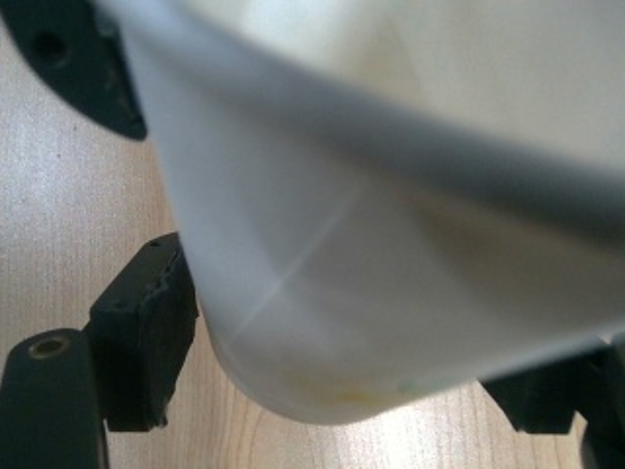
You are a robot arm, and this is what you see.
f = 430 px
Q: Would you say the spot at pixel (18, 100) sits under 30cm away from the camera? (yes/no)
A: Yes.
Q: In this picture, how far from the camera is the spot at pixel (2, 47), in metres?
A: It's about 0.151m away.
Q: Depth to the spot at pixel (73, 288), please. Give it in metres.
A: The spot at pixel (73, 288) sits about 0.144m away.
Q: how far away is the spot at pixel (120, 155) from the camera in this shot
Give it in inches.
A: Maybe 6.0in.
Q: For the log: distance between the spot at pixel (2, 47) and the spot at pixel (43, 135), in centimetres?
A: roughly 3.9cm
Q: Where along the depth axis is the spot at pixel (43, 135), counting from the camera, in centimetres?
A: Its depth is about 14.9cm.
